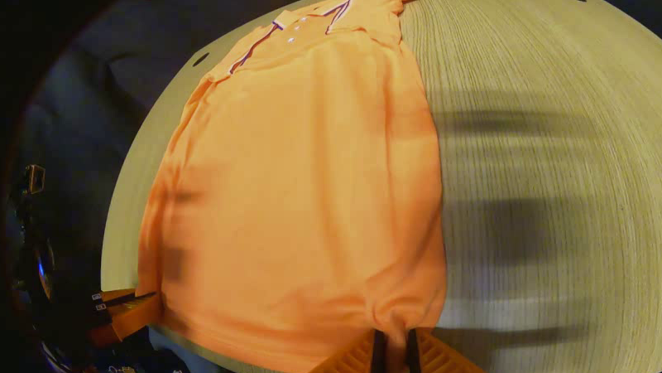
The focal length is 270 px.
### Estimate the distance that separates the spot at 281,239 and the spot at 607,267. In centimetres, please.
22.3 cm

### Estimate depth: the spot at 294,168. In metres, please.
0.209 m

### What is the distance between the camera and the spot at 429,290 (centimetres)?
13.3 cm

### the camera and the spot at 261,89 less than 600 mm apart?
yes

